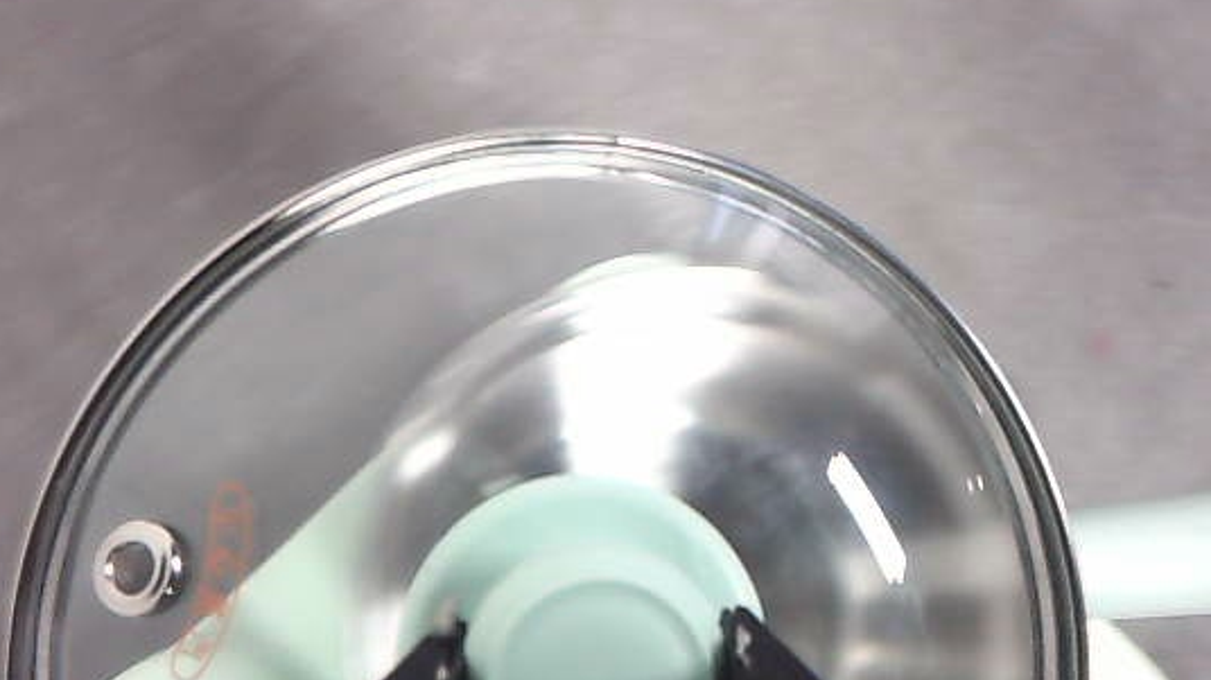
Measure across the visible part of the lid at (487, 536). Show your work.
Real size ≈ 15.5 cm
Edges: (30, 536), (1063, 536)
Apparent size = 1063 - 30 = 1033 px
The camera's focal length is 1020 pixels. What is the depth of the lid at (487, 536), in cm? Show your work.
Depth = focal length × real size / apparent size = 1020 × 15.5 / 1033 = 15.3 cm
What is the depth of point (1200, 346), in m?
0.399
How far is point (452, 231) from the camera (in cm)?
16.3
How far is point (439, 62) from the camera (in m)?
0.403
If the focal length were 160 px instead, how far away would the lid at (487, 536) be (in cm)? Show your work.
Depth = focal length × real size / apparent size = 160 × 15.5 / 1033 = 2.4 cm
